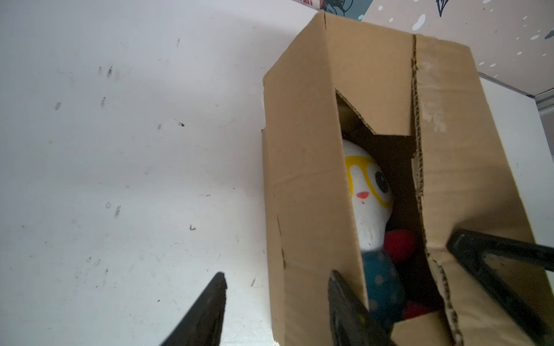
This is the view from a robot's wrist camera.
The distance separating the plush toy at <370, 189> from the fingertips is one hundred seventeen millimetres.
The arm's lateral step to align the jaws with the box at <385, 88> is seventy-six millimetres to the right.
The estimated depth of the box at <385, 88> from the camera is one hundred thirty-two millimetres.
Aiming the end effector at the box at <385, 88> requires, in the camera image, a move up.
